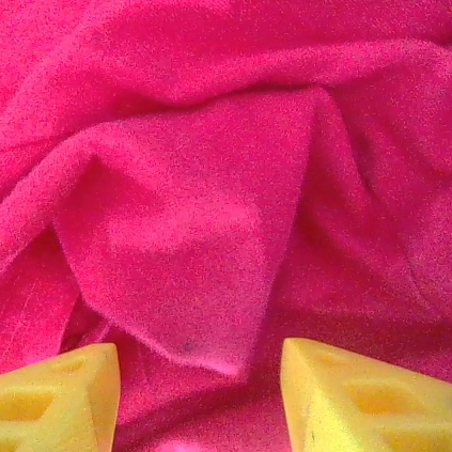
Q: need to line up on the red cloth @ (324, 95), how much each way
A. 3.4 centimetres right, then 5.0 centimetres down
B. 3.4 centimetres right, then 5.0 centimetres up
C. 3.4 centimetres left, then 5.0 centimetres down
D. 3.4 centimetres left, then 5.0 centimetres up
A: B. 3.4 centimetres right, then 5.0 centimetres up
